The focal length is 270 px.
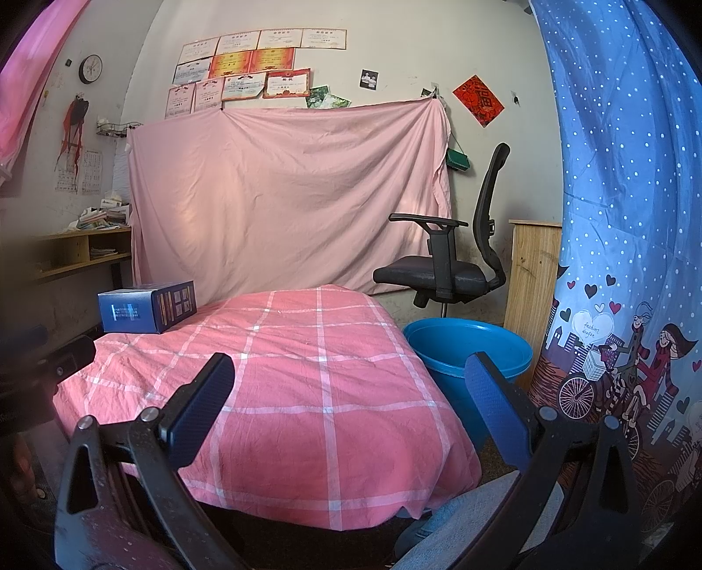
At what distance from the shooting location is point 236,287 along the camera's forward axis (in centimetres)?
137.6

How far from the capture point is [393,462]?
0.579 feet

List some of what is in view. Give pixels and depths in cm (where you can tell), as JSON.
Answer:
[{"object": "black office chair", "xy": [452, 272]}, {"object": "wooden cabinet", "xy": [531, 280], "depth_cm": 73.9}, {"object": "blue dotted curtain", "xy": [623, 219]}, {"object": "blue plastic tub", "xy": [467, 351]}]

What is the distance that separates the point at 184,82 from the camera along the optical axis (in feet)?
3.629

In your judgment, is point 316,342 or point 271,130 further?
point 271,130

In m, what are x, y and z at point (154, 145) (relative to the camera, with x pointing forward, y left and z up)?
(1.114, 1.116, 0.781)

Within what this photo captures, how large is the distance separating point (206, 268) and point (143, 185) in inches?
25.36

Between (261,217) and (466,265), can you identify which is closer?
(466,265)

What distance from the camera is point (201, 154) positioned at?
1.206 m

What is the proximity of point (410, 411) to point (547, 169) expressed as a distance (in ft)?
6.996

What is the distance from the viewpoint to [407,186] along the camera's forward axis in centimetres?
137.5

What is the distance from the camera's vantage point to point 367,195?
1372 mm

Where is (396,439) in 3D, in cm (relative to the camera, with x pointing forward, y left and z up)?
(19.5, -4.2, -13.3)

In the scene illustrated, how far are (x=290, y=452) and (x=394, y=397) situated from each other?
0.384 feet

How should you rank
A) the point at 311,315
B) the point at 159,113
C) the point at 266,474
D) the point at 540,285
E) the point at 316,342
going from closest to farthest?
1. the point at 266,474
2. the point at 316,342
3. the point at 311,315
4. the point at 540,285
5. the point at 159,113

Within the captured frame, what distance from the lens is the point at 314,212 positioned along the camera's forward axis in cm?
136.6

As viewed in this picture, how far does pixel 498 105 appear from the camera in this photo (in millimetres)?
1359

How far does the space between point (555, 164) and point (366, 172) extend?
1.548 meters
